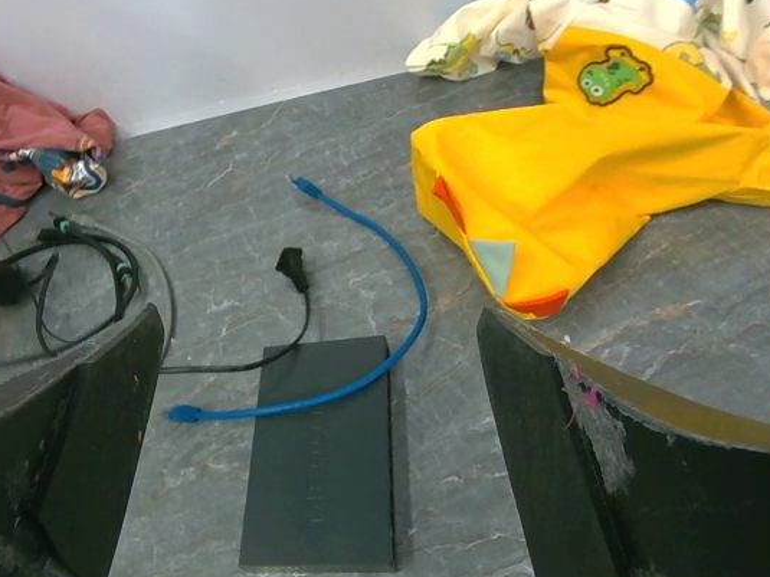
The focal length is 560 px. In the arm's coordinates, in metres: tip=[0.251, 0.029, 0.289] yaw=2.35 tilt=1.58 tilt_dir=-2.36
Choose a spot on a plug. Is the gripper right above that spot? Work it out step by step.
Plug: at (290, 265)
Spot straight below the gripper: (446, 558)
Error right in the picture ≈ -0.107 m
Error up in the picture ≈ 0.246 m
Picture right, in the arm's axes = (cos(yaw), sin(yaw)) = (cos(2.35), sin(2.35)) = (-0.703, 0.711)
Picture up, in the arm's axes = (-sin(yaw), cos(yaw)) = (-0.711, -0.703)
Move = error right × picture right + error up × picture up = -0.107 × (-0.703, 0.711) + 0.246 × (-0.711, -0.703) = (-0.100, -0.249) m
New position = tip + move = (0.251, 0.029) + (-0.100, -0.249) = (0.151, -0.220) m
Distance to move = √((-0.100)² + (-0.249)²) = 0.268 m
Lined up (within 0.02 m)? 0.268 ≥ 0.02, so no
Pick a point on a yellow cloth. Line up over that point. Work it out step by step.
Yellow cloth: at (539, 190)
Spot straight below the gripper: (446, 558)
Error right in the picture ≈ 0.110 m
Error up in the picture ≈ 0.227 m
Picture right, in the arm's axes = (cos(yaw), sin(yaw)) = (cos(2.35), sin(2.35)) = (-0.703, 0.711)
Picture up, in the arm's axes = (-sin(yaw), cos(yaw)) = (-0.711, -0.703)
Move = error right × picture right + error up × picture up = 0.110 × (-0.703, 0.711) + 0.227 × (-0.711, -0.703) = (-0.239, -0.081) m
New position = tip + move = (0.251, 0.029) + (-0.239, -0.081) = (0.012, -0.052) m
Distance to move = √((-0.239)² + (-0.081)²) = 0.252 m
Already lined up (within 0.02 m)? 0.252 ≥ 0.02, so no
